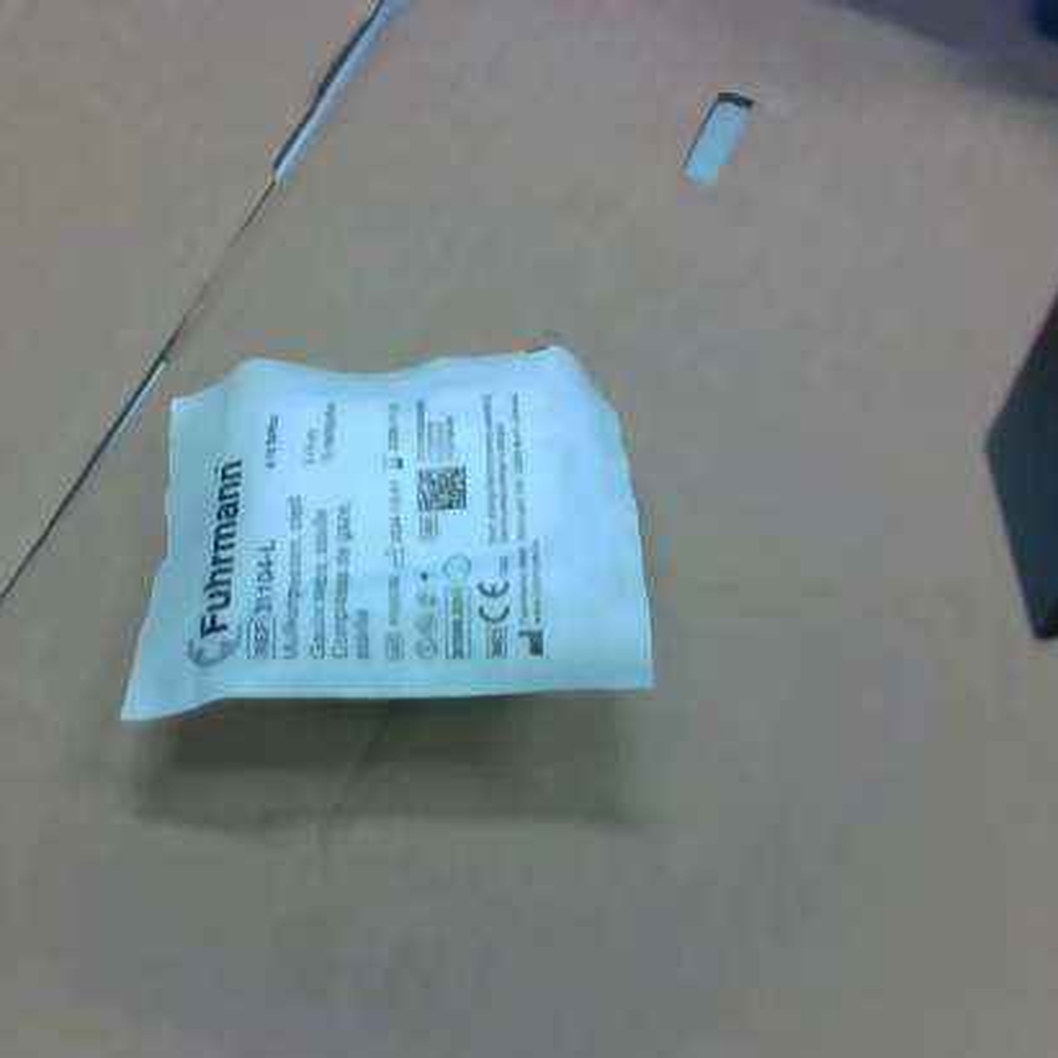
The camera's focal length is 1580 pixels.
Prompt: camera fixed. does the cardboard at column 814, row 938 move left or right to get centred horizontally?
Response: left

Prompt: Someone wants to drag the cardboard at column 814, row 938 to the plainer translucent white packet. Do they drag it right or left in the picture?
Response: left

Prompt: Would you say the plainer translucent white packet is narrower than 2.1 inches? Answer yes or no.
Response: No

Prompt: To place the cardboard at column 814, row 938 at the plainer translucent white packet, would a person move it down or up in the picture?
Response: up

